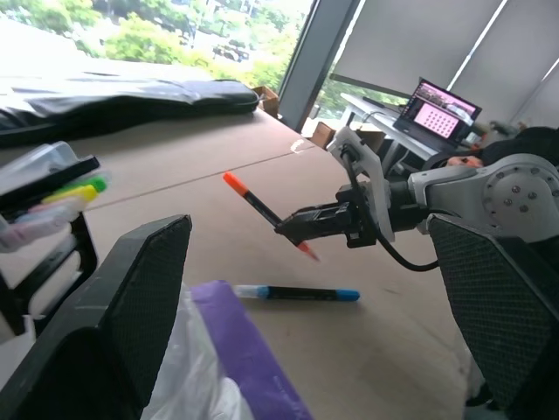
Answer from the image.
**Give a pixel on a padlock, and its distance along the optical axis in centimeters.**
no padlock in view

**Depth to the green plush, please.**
not found

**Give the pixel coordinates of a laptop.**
(444, 109)

